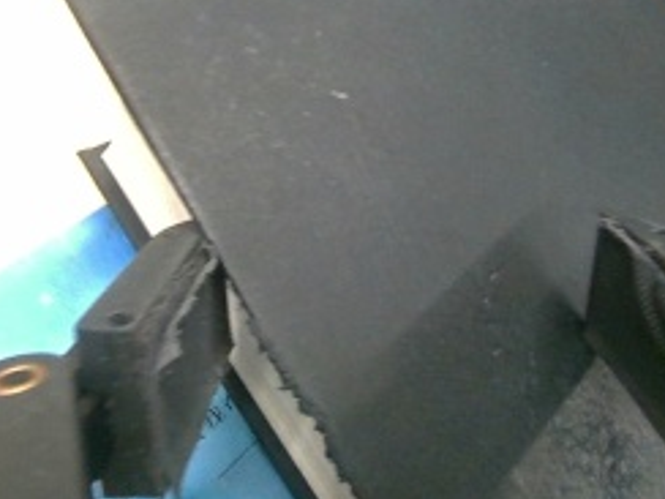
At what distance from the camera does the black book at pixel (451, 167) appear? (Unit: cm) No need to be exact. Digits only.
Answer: 10
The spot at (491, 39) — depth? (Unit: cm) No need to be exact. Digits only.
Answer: 13
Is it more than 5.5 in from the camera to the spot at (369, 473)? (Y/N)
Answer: N.
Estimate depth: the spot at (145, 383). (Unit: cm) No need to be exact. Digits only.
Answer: 7
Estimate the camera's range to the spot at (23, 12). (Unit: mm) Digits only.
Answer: 211
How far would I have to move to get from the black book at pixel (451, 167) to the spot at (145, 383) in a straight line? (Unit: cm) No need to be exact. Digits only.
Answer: 6
